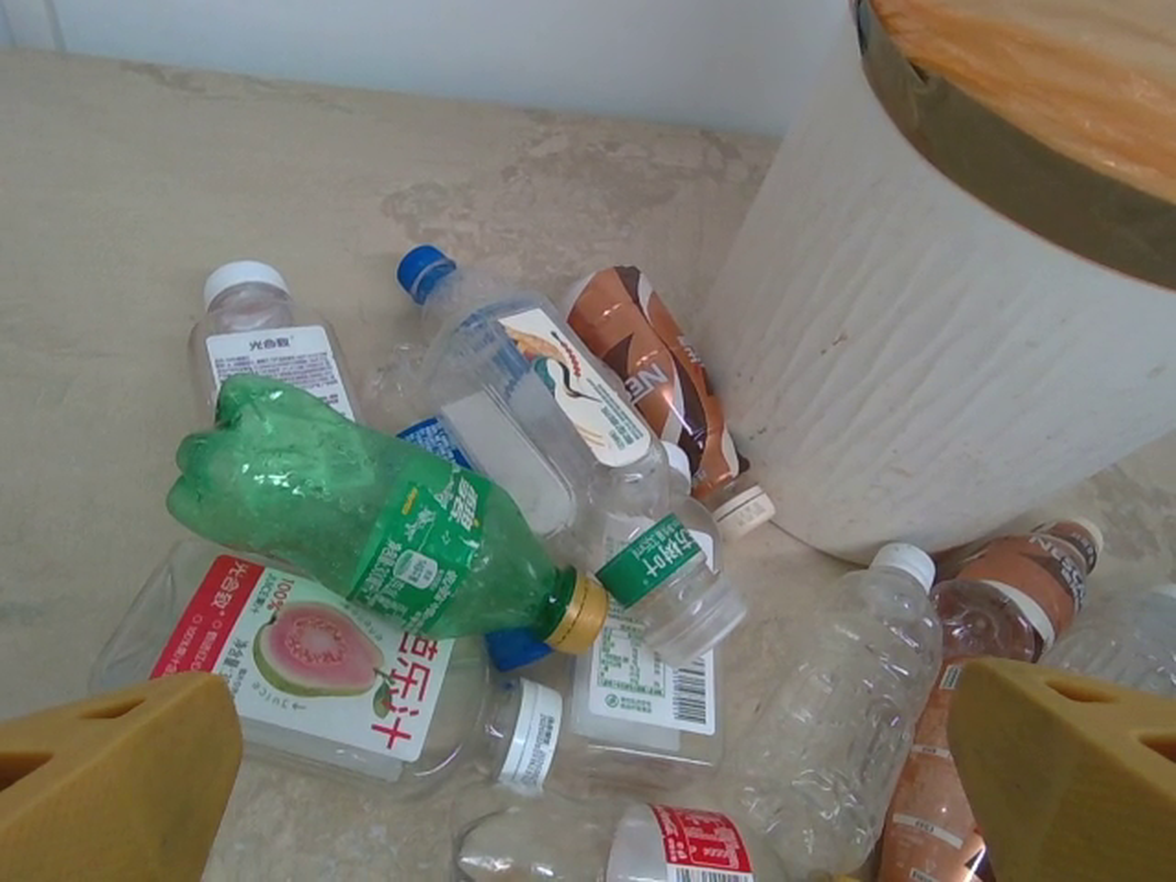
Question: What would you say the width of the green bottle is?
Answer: 5.6 centimeters

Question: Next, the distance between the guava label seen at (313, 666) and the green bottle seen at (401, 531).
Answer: 5.9 centimeters

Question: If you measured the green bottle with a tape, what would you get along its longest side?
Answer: 15.8 centimeters

